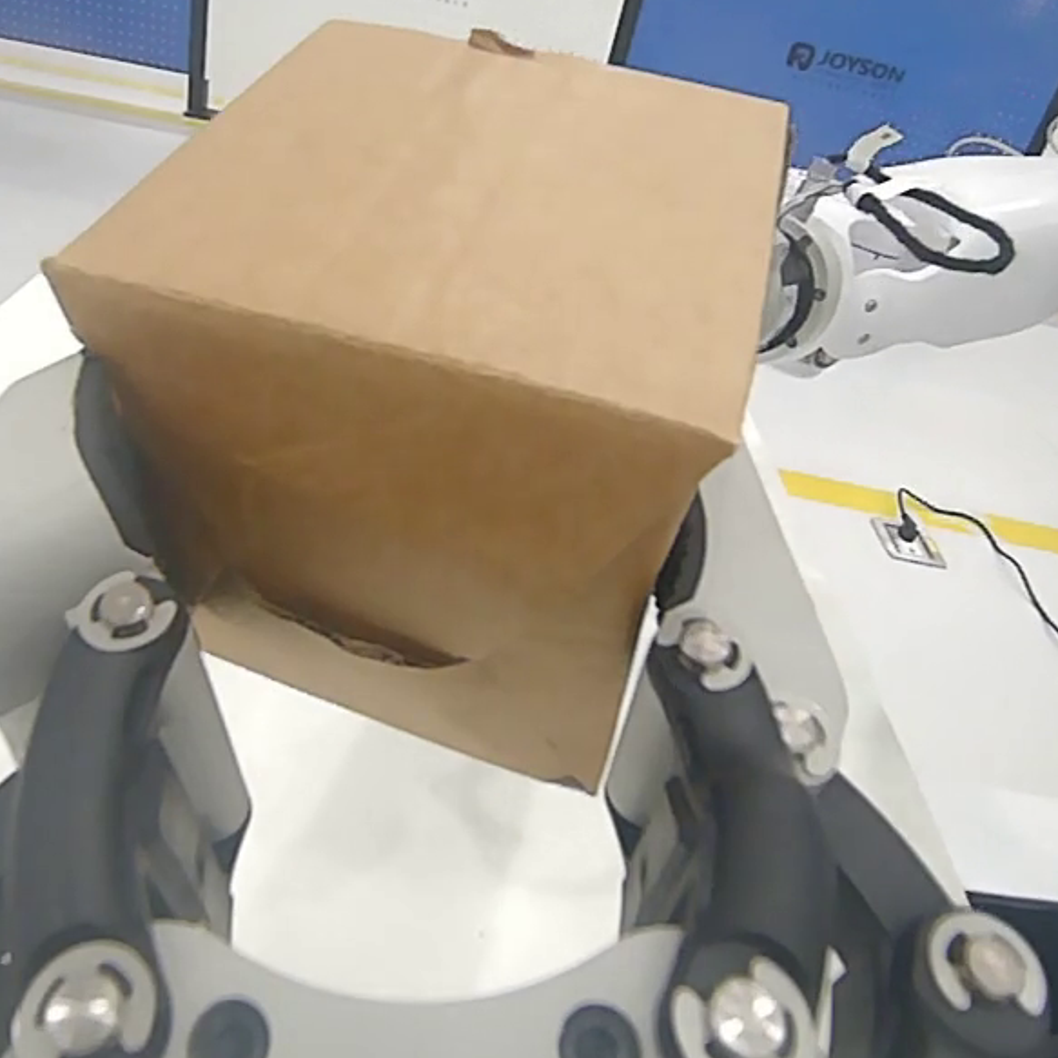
As far as I can tell, the small brown corrugated cardboard carton is 3 inches from the camera.
The small brown corrugated cardboard carton is roughly 3 inches across.
